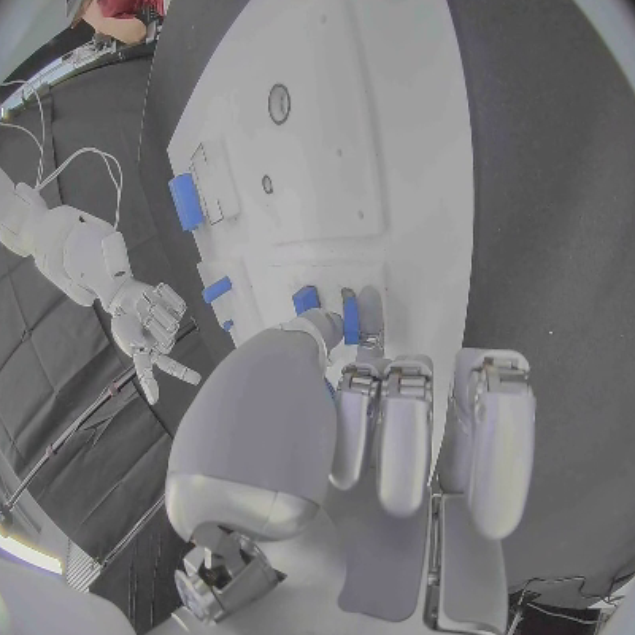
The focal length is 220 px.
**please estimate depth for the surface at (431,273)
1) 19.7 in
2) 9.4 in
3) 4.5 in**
3) 4.5 in

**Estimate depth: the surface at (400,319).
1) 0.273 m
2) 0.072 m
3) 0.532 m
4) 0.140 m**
4) 0.140 m

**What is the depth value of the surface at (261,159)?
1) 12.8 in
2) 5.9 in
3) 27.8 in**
2) 5.9 in

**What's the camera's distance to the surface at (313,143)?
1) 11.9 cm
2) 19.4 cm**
1) 11.9 cm

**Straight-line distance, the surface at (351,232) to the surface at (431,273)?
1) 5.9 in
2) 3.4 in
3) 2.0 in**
3) 2.0 in

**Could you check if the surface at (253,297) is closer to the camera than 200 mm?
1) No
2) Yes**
1) No

